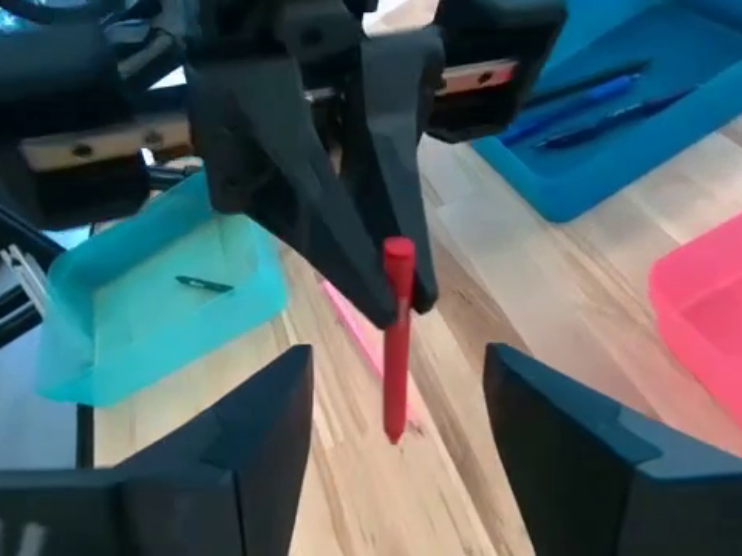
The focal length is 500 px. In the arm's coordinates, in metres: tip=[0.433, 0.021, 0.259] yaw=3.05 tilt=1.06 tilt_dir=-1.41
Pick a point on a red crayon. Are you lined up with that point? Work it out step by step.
Red crayon: at (398, 247)
Where the gripper would land if lowered straight down: (554, 546)
Error right in the picture ≈ 0.001 m
Error up in the picture ≈ 0.032 m
Picture right, in the arm's axes = (cos(yaw), sin(yaw)) = (cos(3.05), sin(3.05)) = (-0.996, 0.091)
Picture up, in the arm's axes = (-sin(yaw), cos(yaw)) = (-0.091, -0.996)
Move = error right * picture right + error up * picture up = 0.001 * (-0.996, 0.091) + 0.032 * (-0.091, -0.996) = (-0.004, -0.032) m
Target = tip + move = (0.433, 0.021) + (-0.004, -0.032) = (0.429, -0.011) m
Distance to move = sqrt((-0.004)^2 + (-0.032)^2) = 0.032 m
Lined up (within 0.02 m)? 0.032 >= 0.02, so no
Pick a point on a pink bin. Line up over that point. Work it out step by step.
Pink bin: at (735, 280)
Where the gripper would land if lowered straight down: (554, 546)
Error right in the picture ≈ 0.154 m
Error up in the picture ≈ 0.151 m
Picture right, in the arm's axes = (cos(yaw), sin(yaw)) = (cos(3.05), sin(3.05)) = (-0.996, 0.091)
Picture up, in the arm's axes = (-sin(yaw), cos(yaw)) = (-0.091, -0.996)
Move = error right * picture right + error up * picture up = 0.154 * (-0.996, 0.091) + 0.151 * (-0.091, -0.996) = (-0.167, -0.136) m
Target = tip + move = (0.433, 0.021) + (-0.167, -0.136) = (0.266, -0.115) m
Distance to move = sqrt((-0.167)^2 + (-0.136)^2) = 0.215 m
Lined up to begin with (within 0.02 m)? 0.215 >= 0.02, so no
